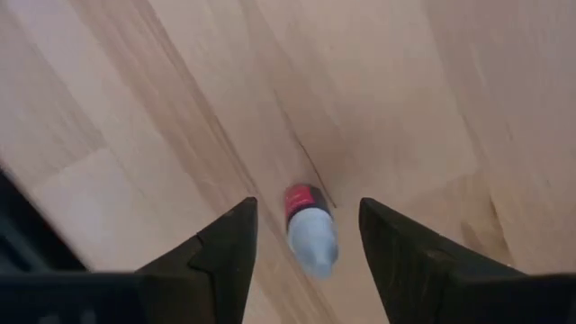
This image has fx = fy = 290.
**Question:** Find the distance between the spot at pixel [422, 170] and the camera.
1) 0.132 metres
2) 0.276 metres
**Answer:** 1

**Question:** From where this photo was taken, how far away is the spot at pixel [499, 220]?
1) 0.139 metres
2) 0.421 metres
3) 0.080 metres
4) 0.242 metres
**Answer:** 1

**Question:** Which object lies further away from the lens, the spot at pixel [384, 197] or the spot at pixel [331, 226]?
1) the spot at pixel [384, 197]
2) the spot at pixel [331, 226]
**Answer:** 1

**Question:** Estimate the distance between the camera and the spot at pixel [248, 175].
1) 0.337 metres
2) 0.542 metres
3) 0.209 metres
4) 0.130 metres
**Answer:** 4

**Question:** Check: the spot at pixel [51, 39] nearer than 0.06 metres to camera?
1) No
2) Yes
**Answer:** 1

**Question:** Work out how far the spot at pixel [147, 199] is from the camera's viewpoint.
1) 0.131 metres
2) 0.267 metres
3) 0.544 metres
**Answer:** 1

